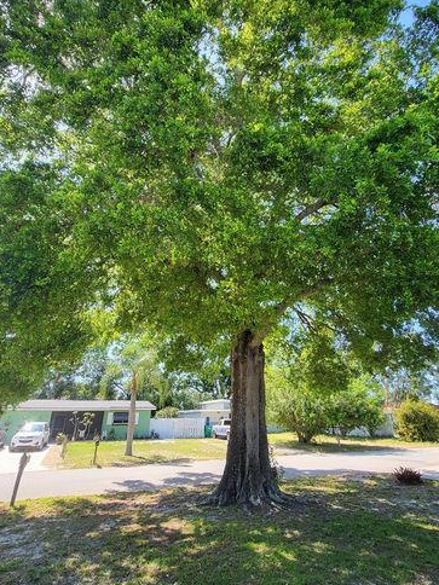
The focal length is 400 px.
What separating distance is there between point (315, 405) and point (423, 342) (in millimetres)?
19611

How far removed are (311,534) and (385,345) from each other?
4.62 meters

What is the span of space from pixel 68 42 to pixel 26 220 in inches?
149

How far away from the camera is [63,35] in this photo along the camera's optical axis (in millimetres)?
7742

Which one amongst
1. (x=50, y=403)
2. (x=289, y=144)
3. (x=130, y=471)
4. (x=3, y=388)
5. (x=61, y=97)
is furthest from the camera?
(x=50, y=403)

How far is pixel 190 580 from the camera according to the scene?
5.70 metres

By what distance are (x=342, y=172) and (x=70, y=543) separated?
8.00 m

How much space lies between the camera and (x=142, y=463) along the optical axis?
19846 millimetres

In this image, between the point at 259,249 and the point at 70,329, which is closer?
the point at 259,249

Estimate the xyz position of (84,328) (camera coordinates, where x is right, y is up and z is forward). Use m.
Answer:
(-3.76, -0.97, 11.19)

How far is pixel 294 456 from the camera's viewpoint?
23605mm

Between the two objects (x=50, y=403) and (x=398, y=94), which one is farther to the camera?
(x=50, y=403)

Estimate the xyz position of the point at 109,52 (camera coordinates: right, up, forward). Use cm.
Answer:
(-215, 471, 751)

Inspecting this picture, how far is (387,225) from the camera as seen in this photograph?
6.08m

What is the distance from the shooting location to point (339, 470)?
17447mm

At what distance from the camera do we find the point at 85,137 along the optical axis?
8.16 meters

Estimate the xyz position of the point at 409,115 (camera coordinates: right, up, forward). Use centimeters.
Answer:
(300, 280, 602)

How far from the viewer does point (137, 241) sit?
21.4 feet

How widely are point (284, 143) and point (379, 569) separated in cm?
674

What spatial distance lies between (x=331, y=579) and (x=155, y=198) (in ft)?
22.5

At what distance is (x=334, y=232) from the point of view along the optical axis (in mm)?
6326

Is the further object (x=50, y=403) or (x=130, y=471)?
(x=50, y=403)

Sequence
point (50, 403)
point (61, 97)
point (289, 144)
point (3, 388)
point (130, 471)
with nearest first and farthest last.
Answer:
point (289, 144) < point (61, 97) < point (3, 388) < point (130, 471) < point (50, 403)
